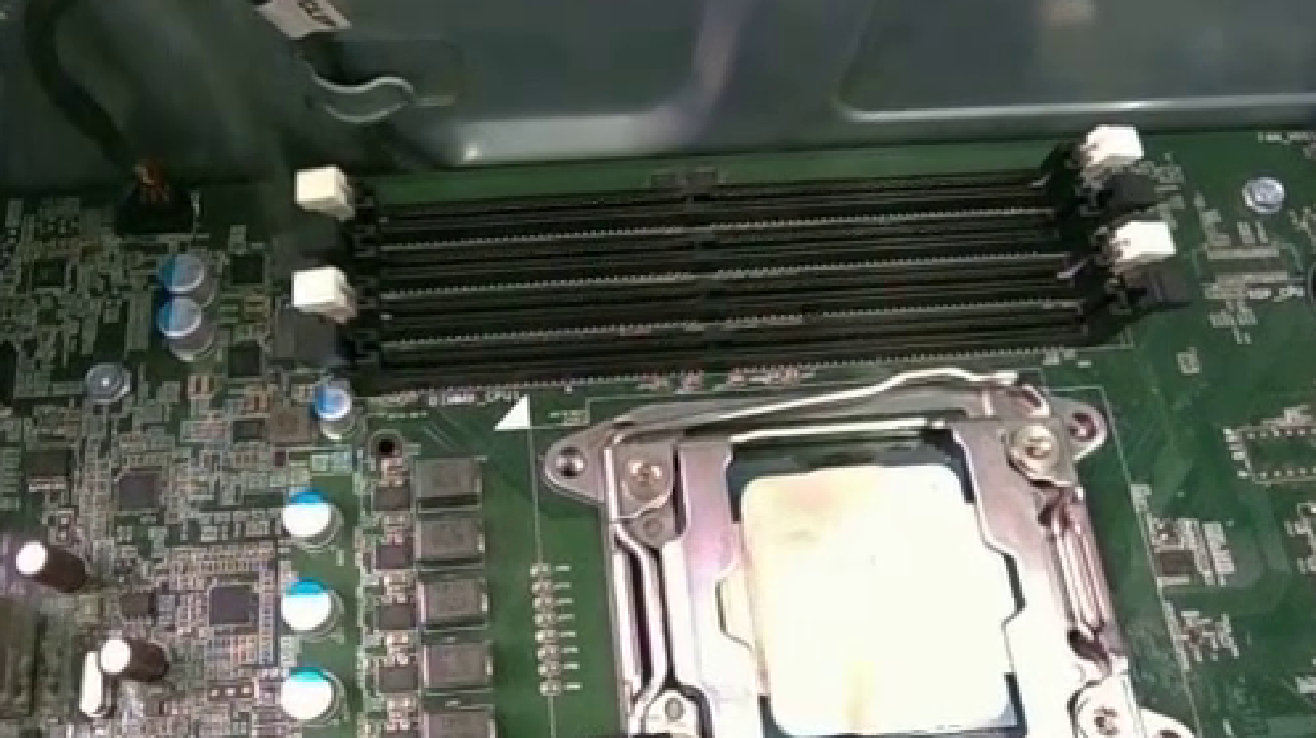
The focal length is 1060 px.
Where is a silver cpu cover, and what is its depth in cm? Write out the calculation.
Position in the image: (869, 630)
Opposite edges: (619, 645), (1105, 583)
Apparent span = √((1105 - 619)² + (645 - 583)²) = 490 px
Actual span ≈ 8.3 cm
Distance = focal length · actual span / apparent span = 1060 · 8.3 / 490 = 18.0 cm
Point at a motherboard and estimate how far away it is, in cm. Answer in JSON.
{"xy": [340, 628], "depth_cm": 17.4}
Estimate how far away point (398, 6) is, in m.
0.171
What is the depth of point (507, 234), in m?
0.201
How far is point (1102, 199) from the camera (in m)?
0.195
